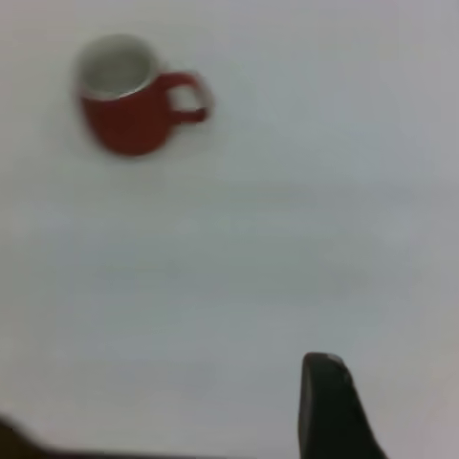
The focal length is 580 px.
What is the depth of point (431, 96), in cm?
57.7
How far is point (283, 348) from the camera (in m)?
0.47
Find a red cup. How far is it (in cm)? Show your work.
Location: (131, 115)
Edges: (105, 37), (166, 140)
Span in pixels = √((166 - 105)² + (140 - 37)²) = 120 px
True span ≈ 11.0 cm
Distance from the camera = focal length · true span / span in pixels = 580 · 11.0 / 120 = 53.2 cm
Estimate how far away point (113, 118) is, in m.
0.52
